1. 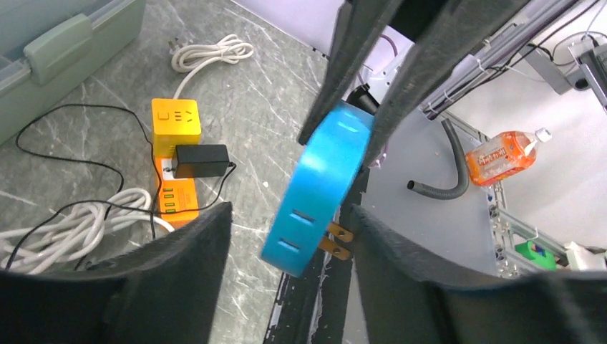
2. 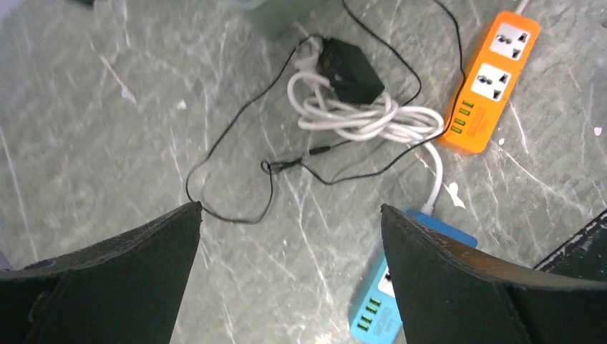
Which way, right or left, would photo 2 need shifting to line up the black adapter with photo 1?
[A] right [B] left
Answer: B
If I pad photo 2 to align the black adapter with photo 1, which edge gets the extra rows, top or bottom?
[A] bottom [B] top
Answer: B
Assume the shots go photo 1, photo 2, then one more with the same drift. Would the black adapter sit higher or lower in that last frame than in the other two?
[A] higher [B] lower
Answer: A
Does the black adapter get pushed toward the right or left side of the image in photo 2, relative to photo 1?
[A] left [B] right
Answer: B
